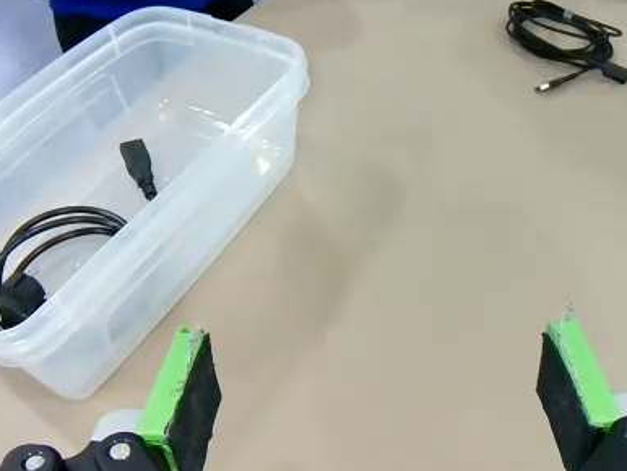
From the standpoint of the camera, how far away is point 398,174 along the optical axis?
1.703ft

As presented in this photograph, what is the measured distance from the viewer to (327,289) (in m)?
0.445

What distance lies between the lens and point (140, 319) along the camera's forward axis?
1.321ft

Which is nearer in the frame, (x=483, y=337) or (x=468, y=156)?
(x=483, y=337)

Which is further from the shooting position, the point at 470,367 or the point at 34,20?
the point at 34,20

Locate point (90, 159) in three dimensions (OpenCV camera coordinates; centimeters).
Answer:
(-21.3, -6.8, 52.9)

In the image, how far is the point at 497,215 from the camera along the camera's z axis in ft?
1.581

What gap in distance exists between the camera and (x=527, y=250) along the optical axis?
45.5 cm

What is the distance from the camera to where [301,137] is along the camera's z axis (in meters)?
0.559

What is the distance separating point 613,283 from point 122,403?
38.4 cm

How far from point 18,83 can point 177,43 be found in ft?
7.139

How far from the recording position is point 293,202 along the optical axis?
506 millimetres

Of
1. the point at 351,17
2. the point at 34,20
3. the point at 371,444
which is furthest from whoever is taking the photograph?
the point at 34,20

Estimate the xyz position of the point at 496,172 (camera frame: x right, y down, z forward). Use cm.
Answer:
(16.6, -5.6, 51.4)

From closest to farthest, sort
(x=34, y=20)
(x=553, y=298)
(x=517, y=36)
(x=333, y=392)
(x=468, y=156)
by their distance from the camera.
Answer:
(x=333, y=392) < (x=553, y=298) < (x=468, y=156) < (x=517, y=36) < (x=34, y=20)

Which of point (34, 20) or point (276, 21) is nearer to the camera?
point (276, 21)

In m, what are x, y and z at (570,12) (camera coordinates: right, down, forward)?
(0.331, -0.288, 0.672)

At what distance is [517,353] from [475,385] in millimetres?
41

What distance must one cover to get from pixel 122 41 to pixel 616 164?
484 mm

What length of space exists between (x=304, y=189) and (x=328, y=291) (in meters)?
0.110

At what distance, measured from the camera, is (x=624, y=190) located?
48.8 cm

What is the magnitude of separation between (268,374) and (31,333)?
0.550 feet

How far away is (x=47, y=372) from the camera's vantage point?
0.338m
